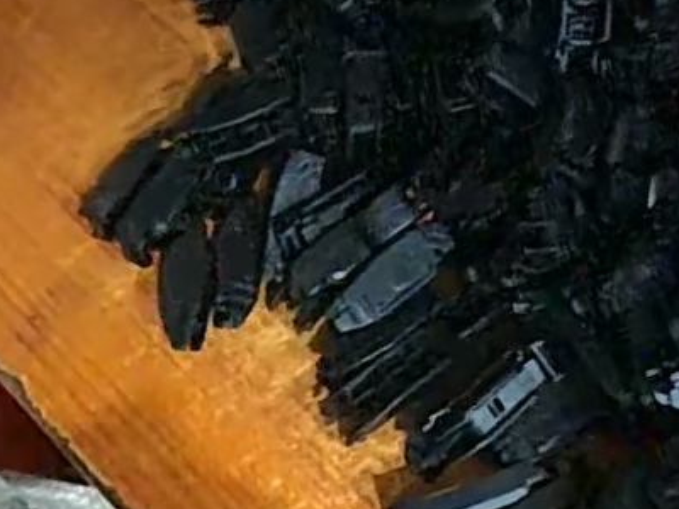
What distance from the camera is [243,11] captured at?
16.33 inches

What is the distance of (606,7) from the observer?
32.2 cm

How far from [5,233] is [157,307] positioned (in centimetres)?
7.2

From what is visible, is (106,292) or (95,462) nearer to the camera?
(95,462)

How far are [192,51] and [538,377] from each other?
209 mm

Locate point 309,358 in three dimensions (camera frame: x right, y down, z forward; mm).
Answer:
(-11, 38, 343)

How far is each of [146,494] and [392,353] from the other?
0.096 meters

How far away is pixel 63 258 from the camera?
36.5 centimetres

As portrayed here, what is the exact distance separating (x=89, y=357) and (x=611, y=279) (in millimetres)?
186

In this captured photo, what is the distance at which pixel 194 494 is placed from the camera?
316 millimetres

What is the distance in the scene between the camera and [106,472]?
322 mm

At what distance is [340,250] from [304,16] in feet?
0.400

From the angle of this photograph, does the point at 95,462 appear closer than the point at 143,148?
Yes

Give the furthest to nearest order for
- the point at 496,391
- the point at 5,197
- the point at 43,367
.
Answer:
the point at 5,197, the point at 43,367, the point at 496,391

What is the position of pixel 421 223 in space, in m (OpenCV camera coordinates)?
(0.028, -0.011, 0.324)

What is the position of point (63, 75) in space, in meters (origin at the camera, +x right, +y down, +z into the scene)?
(-0.118, -0.077, 0.404)

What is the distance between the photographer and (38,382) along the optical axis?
1.110 feet

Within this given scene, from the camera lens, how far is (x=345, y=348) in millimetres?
326

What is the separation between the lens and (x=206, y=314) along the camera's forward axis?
0.346m

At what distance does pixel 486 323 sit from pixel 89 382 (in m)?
0.142

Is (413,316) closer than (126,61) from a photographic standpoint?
Yes

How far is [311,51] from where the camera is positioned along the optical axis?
38.4 centimetres

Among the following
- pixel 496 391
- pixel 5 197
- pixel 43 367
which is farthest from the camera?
pixel 5 197
